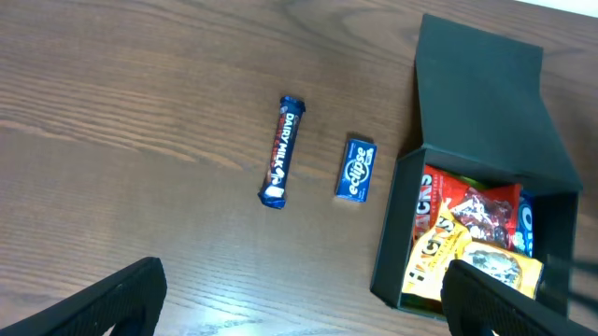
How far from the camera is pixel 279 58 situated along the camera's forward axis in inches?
17.09

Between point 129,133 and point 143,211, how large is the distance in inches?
4.16

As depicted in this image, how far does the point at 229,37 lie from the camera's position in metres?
0.433

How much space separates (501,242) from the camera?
36.3 centimetres

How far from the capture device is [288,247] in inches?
15.44

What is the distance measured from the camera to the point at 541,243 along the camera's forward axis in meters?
0.380

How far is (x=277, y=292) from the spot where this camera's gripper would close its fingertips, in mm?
314

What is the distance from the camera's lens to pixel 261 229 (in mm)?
393

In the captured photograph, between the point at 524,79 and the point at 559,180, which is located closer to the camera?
the point at 559,180

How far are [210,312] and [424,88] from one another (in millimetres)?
407

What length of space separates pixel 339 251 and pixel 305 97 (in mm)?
216

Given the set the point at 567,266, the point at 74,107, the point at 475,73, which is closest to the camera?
the point at 567,266

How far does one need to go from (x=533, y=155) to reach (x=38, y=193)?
61.8 centimetres

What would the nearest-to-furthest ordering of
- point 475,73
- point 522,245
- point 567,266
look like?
point 567,266 → point 522,245 → point 475,73

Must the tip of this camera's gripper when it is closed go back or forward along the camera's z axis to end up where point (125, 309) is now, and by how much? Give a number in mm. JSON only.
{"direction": "back", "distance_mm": 17}

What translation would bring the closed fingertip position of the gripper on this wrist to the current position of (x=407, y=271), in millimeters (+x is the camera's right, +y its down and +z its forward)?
(120, 81, 242)

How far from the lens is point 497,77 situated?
1.506 feet

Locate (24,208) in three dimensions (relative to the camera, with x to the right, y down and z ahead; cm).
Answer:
(-34.3, 5.0, 37.2)

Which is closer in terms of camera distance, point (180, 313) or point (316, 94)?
point (180, 313)

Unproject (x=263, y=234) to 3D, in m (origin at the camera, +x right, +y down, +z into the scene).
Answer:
(-0.049, 0.086, 0.392)

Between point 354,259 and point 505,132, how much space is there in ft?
0.846

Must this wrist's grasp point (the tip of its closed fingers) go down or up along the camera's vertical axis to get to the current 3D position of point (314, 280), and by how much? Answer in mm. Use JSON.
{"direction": "down", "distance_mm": 110}

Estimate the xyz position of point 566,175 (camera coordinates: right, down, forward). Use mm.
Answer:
(318, 8, 360)

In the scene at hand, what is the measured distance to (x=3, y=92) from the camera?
15.45 inches

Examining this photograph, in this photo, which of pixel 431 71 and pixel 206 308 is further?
pixel 431 71

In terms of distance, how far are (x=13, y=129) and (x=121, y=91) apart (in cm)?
14.0

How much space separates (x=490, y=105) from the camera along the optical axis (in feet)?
1.384
